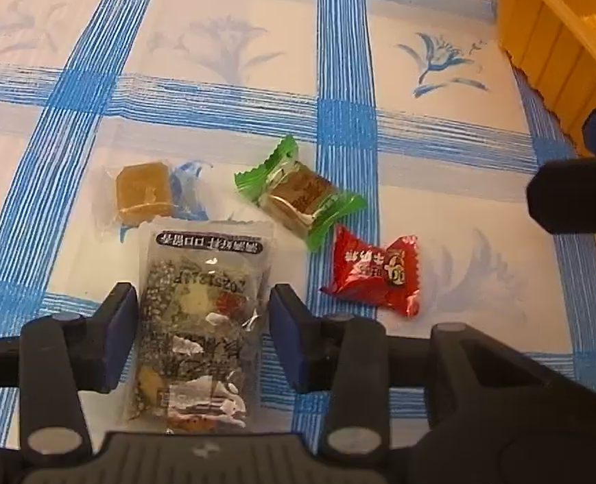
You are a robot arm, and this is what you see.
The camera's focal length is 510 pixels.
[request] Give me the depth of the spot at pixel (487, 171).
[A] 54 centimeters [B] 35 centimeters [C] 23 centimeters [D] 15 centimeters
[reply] [C] 23 centimeters
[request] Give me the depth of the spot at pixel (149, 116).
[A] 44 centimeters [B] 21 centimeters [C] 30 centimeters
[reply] [B] 21 centimeters
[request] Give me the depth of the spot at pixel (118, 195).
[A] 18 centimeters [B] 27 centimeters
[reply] [A] 18 centimeters
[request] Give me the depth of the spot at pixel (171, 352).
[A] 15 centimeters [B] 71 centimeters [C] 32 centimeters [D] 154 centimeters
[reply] [A] 15 centimeters
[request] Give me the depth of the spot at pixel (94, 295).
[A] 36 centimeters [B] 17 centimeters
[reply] [B] 17 centimeters
